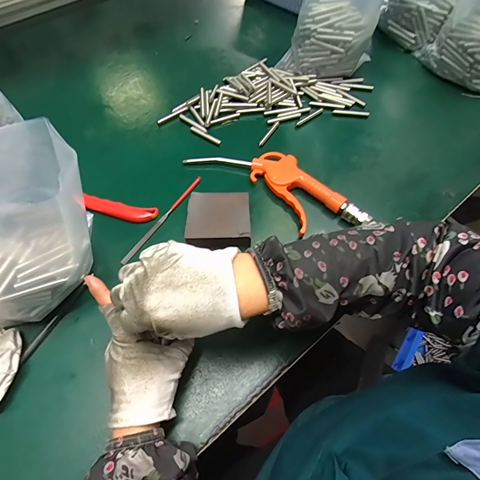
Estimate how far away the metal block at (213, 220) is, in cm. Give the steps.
Opposite edges: (185, 222), (250, 222)
Real size ~ 8.3 cm
Apparent size = 250 - 185 = 65 px
Focal length ~ 320 px
Depth = focal length * real size / apparent size = 320 * 8.3 / 65 = 40.9 cm
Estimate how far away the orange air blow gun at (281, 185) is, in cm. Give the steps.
Opposite edges: (183, 161), (376, 223)
Real size ~ 27.8 cm
Apparent size = sqrt((376 - 183)**2 + (223 - 161)**2) = 203 px
Depth = focal length * real size / apparent size = 320 * 27.8 / 203 = 43.8 cm
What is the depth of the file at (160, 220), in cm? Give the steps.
Opposite edges: (201, 177), (121, 265)
Real size ~ 15.8 cm
Apparent size = sqrt((201 - 121)**2 + (265 - 177)**2) = 119 px
Depth = focal length * real size / apparent size = 320 * 15.8 / 119 = 42.5 cm
